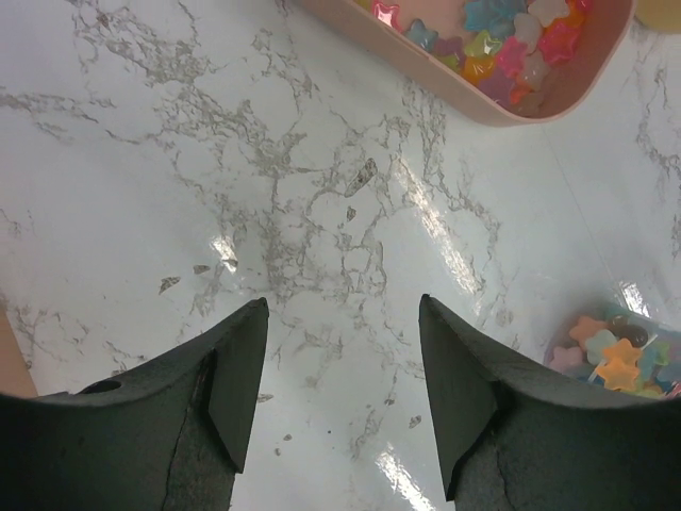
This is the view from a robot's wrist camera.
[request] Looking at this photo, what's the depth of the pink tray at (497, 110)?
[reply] The pink tray at (497, 110) sits about 204mm away.
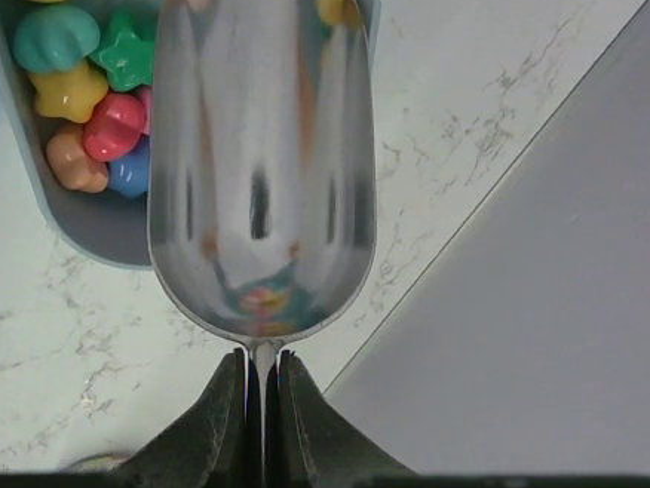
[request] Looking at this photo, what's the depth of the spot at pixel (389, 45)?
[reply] The spot at pixel (389, 45) sits about 226mm away.
